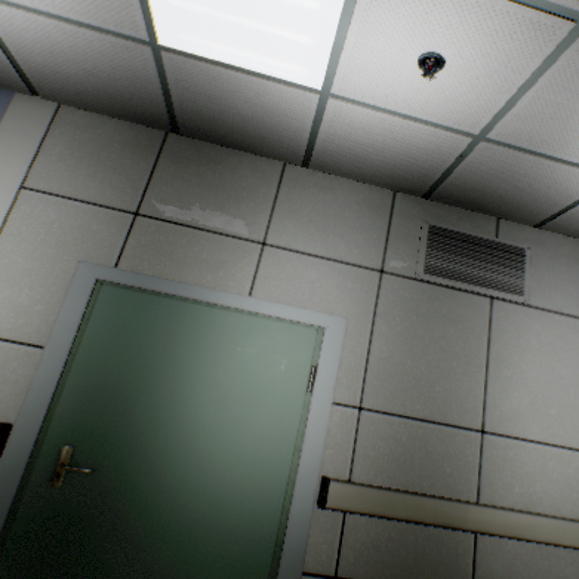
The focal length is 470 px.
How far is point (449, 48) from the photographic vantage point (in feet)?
7.00

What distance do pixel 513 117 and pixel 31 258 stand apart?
3190mm

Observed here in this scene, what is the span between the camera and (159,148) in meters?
3.62

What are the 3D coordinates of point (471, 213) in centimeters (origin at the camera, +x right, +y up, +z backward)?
(153, 64, -375)

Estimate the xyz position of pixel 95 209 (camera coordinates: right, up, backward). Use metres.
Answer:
(-1.34, 0.59, -3.49)

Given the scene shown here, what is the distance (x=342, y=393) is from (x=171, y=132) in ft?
7.58

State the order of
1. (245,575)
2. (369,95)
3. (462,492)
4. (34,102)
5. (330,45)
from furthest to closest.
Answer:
(34,102) > (462,492) > (245,575) > (369,95) > (330,45)

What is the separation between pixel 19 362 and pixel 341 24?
2777mm

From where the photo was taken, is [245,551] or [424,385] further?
[424,385]

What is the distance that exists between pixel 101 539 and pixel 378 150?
2932mm

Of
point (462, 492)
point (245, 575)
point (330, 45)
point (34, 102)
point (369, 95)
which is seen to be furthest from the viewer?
point (34, 102)

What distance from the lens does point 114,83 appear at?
10.4 ft

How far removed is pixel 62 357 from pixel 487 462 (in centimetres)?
293

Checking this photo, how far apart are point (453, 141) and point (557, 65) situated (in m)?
0.85

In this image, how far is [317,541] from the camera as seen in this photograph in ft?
10.4

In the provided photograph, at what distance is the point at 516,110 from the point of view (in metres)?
2.44

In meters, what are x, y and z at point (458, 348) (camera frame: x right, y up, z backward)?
(1.29, -0.43, -3.50)

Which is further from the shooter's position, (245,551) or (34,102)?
(34,102)

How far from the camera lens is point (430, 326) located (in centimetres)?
352

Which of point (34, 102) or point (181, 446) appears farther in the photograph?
point (34, 102)

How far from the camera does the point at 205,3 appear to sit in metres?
2.27

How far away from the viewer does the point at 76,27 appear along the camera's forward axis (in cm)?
270

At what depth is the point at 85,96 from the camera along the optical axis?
3.42 metres
